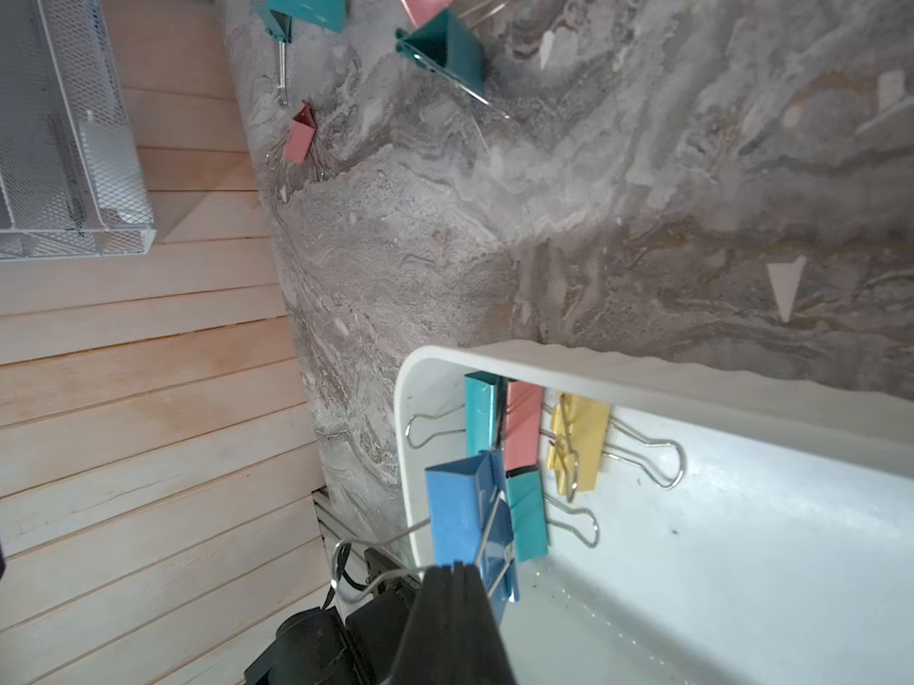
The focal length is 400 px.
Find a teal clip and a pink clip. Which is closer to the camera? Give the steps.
Teal clip: at (447, 41), depth ≈ 17.0 cm
Pink clip: at (303, 126), depth ≈ 37.0 cm
Comparison: 17.0 < 37.0
Closer: teal clip
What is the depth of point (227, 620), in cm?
60.5
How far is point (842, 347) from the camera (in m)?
0.123
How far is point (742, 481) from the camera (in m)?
0.150
